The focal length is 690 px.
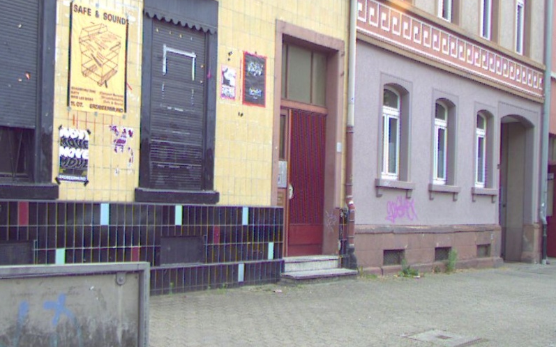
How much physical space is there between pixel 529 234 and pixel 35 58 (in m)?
16.1

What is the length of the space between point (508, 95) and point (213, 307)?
40.6 ft

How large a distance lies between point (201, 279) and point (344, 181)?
4016mm

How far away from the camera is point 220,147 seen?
9.74 metres

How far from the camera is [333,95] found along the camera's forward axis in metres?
12.2

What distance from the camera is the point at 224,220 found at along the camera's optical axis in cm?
957

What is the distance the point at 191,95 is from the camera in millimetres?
9316

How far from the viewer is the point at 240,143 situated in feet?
33.0

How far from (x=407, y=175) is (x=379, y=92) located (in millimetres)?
1899

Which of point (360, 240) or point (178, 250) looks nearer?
point (178, 250)

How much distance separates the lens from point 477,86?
16735 millimetres

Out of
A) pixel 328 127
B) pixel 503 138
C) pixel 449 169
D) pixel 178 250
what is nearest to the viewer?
pixel 178 250

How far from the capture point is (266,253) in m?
10.3

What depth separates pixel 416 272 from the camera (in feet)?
44.2

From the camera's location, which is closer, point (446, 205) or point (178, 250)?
point (178, 250)

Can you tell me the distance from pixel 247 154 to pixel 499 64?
31.4 feet

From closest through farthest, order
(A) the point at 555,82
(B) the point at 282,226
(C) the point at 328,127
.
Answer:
(B) the point at 282,226 < (C) the point at 328,127 < (A) the point at 555,82

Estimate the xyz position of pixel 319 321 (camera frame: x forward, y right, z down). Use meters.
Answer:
(7.81, 0.44, 1.58)

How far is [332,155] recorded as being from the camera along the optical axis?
12.2 metres

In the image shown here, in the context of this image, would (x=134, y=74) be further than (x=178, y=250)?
No

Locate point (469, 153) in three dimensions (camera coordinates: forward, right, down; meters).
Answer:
(16.46, 4.13, -0.40)

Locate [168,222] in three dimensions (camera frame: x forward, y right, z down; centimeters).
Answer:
(874, -139, 60)

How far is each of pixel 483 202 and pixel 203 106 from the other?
31.5 feet
